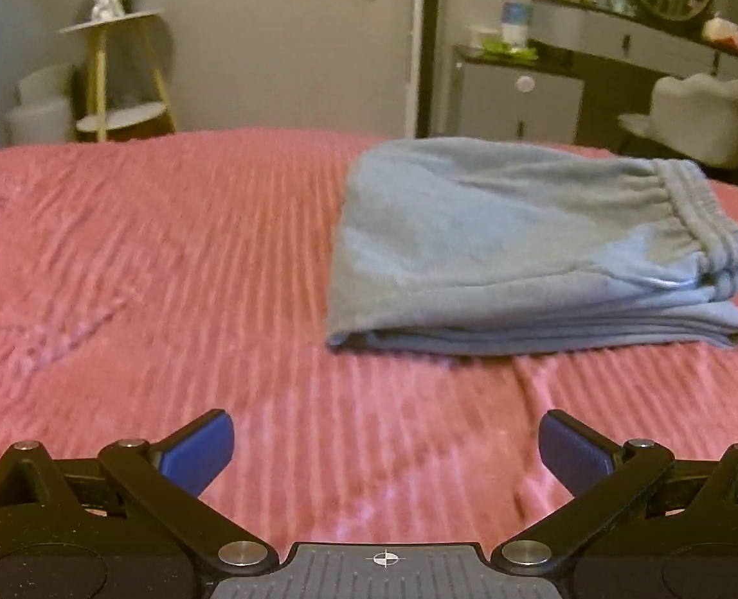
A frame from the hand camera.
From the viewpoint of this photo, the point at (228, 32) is 170.6 centimeters away.
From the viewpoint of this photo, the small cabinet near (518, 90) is 139.8 centimeters away.
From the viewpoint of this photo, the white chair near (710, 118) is 112.0 centimeters away.
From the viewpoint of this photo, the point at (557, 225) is 39.3 centimeters away.
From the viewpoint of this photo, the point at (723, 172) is 132.8 centimeters away.
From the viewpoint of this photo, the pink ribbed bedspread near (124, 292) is 36.7 centimeters away.
